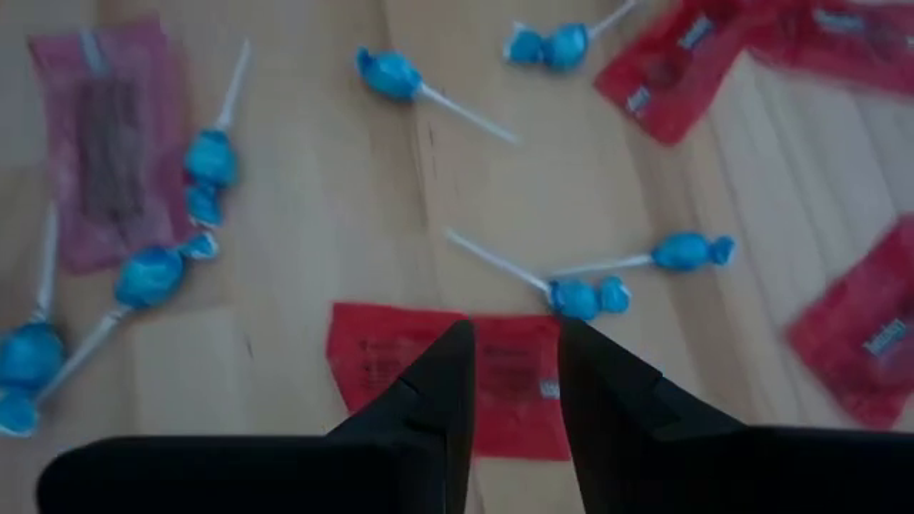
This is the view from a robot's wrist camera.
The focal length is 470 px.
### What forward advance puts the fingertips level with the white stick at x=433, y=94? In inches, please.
5.8

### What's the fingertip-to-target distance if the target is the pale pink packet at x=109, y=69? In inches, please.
8.9

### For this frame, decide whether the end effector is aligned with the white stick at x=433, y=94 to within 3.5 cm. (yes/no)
No

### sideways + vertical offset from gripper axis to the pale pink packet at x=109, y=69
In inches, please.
left by 6.8, up by 2.5

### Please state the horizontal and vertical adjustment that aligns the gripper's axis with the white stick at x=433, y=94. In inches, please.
left by 1.0, up by 2.0

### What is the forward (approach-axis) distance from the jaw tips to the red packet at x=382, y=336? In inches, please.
3.3

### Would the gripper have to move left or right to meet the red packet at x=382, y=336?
left

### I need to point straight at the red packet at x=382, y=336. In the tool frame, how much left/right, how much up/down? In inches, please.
left by 1.8, down by 1.9

